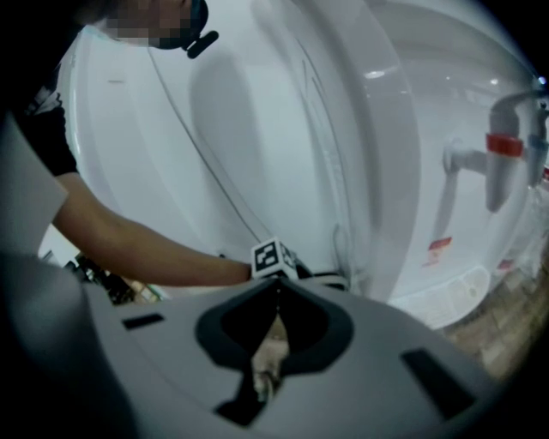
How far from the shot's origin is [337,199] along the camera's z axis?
13.02 inches

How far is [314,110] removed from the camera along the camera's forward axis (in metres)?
0.239

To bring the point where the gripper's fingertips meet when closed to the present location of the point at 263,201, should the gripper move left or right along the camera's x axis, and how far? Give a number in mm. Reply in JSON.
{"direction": "left", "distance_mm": 33}

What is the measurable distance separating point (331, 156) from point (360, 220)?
0.201 meters

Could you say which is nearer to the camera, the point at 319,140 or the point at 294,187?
the point at 319,140

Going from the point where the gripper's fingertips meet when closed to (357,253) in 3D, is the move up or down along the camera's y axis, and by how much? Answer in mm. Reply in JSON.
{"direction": "down", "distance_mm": 74}

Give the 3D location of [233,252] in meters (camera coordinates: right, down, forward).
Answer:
(-0.189, 0.157, 0.538)

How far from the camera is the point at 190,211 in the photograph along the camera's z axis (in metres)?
0.473

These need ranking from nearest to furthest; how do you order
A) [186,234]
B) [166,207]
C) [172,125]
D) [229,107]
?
[229,107], [172,125], [166,207], [186,234]

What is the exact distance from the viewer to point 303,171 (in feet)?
1.061

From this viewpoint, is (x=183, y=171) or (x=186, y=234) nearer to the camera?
(x=183, y=171)

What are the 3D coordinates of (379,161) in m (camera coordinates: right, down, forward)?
(0.248, -0.133, 0.250)

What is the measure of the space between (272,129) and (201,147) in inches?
8.89

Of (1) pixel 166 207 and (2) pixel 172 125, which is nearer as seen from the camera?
(2) pixel 172 125

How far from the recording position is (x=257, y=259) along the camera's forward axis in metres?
0.240

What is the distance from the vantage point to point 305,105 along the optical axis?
0.240m

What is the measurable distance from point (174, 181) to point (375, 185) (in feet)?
2.176

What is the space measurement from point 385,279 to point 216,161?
802mm

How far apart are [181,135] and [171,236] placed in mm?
390

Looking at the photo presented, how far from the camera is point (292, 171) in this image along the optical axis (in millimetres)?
327

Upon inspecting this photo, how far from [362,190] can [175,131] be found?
0.599 m

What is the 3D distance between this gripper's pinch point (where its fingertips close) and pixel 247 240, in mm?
395

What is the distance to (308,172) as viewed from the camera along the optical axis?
322mm

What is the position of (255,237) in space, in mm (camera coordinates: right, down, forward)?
(-80, 79, 470)

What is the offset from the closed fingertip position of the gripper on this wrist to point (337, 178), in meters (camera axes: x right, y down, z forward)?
(0.160, -0.149, 0.196)

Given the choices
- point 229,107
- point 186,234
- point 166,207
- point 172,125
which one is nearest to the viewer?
point 229,107

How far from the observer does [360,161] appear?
26.3 centimetres
